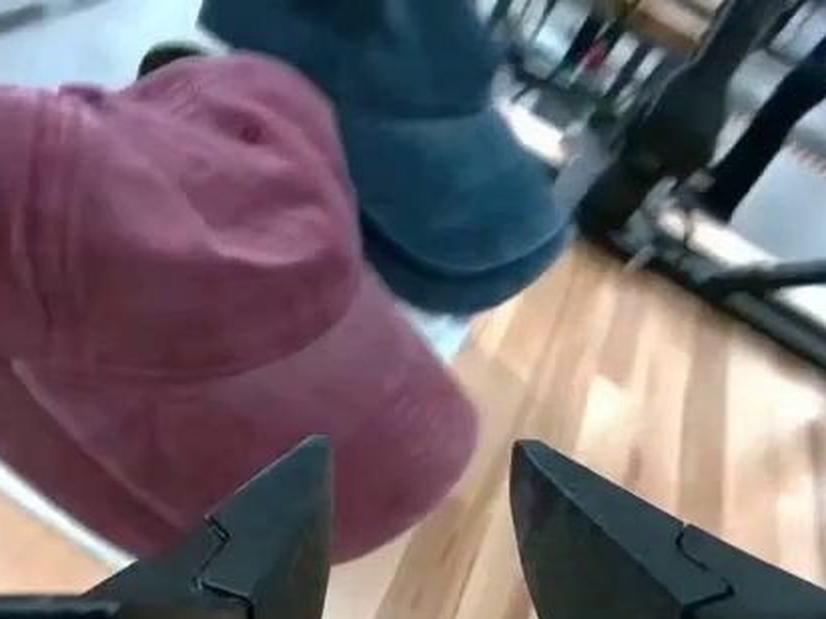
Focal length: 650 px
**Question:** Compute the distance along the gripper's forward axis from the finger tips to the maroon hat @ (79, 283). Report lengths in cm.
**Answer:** 9.3

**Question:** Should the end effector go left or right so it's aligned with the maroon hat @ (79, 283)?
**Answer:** left

